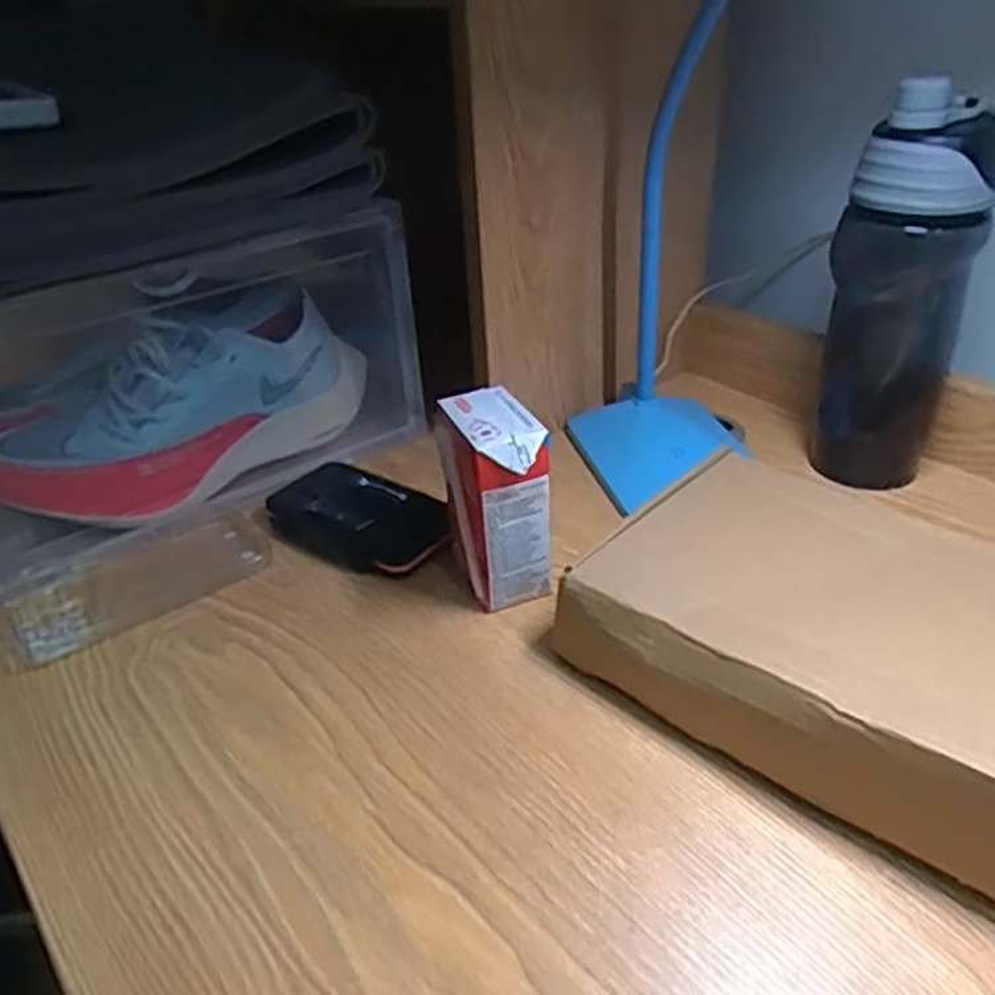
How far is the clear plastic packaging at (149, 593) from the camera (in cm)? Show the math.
Edges: (0, 639), (262, 527)
Real size ≈ 17.2 cm
Apparent size = √((262 − 0)² + (639 − 527)²) = 285 px
Focal length ≈ 820 px
Distance from the camera = focal length × real size ÷ apparent size = 820 × 17.2 ÷ 285 = 49.5 cm
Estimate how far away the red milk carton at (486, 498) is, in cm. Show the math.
Edges: (483, 387), (521, 602)
Real size ≈ 12.3 cm
Apparent size = √((521 − 483)² + (602 − 387)²) = 218 px
Distance from the camera = focal length × real size ÷ apparent size = 820 × 12.3 ÷ 218 = 46.3 cm
